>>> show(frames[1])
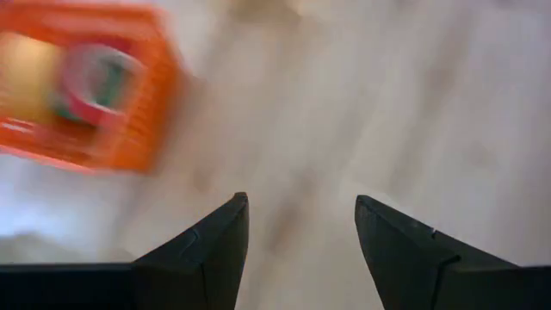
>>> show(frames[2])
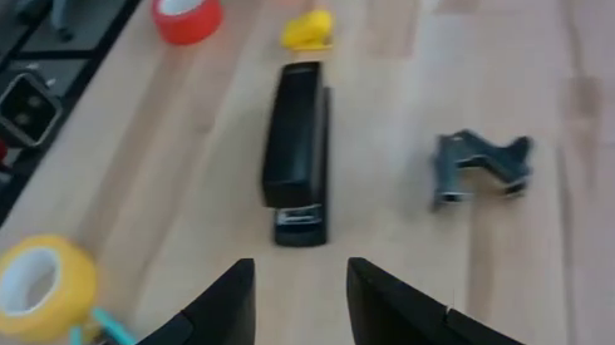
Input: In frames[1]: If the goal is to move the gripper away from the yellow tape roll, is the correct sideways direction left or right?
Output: Right
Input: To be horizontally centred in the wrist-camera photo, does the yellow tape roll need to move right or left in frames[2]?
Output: Right
